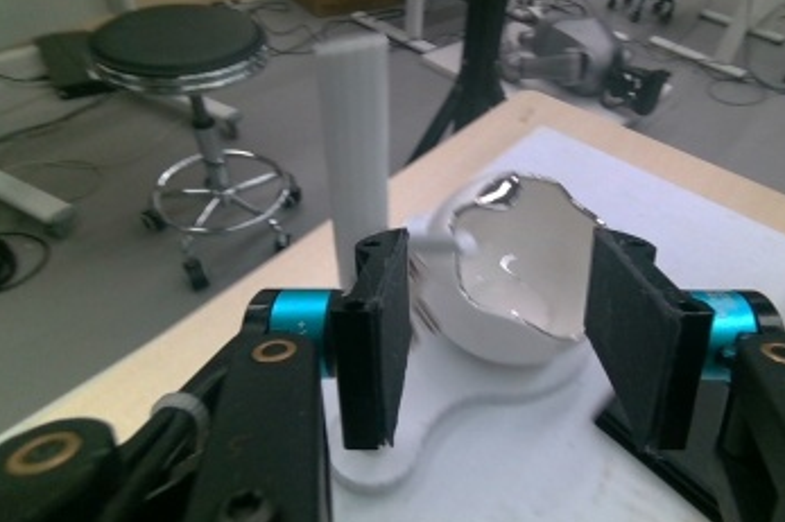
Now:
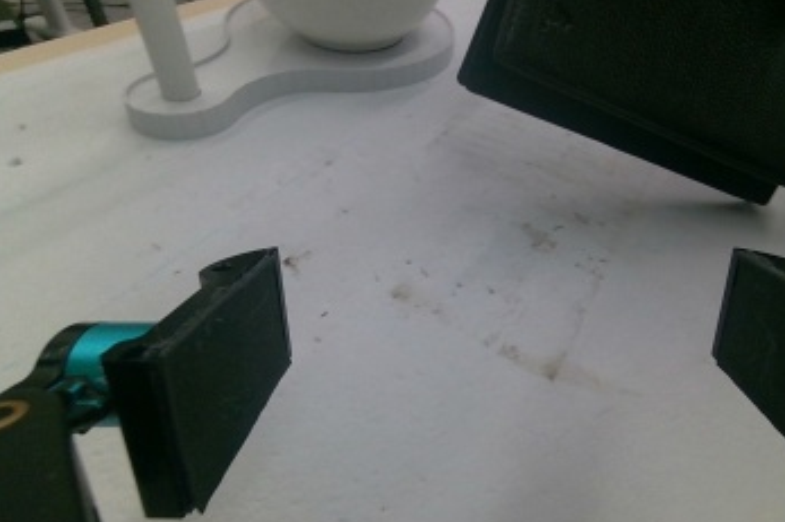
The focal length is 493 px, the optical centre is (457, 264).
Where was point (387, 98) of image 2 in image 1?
[545, 411]
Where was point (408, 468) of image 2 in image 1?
out of view
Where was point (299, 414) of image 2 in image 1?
out of view
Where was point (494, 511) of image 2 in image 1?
out of view
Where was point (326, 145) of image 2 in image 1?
[503, 498]
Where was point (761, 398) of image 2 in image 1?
on the gripper
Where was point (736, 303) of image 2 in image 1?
on the gripper
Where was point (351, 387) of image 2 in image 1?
out of view
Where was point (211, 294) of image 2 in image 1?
on the gripper
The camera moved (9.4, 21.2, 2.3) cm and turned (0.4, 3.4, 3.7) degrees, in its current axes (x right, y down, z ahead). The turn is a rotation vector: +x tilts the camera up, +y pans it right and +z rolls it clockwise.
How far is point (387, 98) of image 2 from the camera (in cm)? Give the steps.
Match in image 1: (545, 411)
Lens distortion: small
Corrected for the turn = (545, 411) rotated by (-0.4, -3.4, -3.7) degrees = (525, 408)
Disparity in y = 408 − 98 = 310 px
Pixels from centre = 408 − 264 = 144 px
Depth = (focal length × move down − pixels from centre × move ahead) / disparity = (493 × 21.2 − 144 × 2.3) / 310 = (10451.6 − 331.2) / 310 = 10120.4 / 310 = 32.6 cm
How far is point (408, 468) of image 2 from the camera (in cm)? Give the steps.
Match in image 1: out of view, so can't triangulate
Estimated depth ≈ 15.7 cm
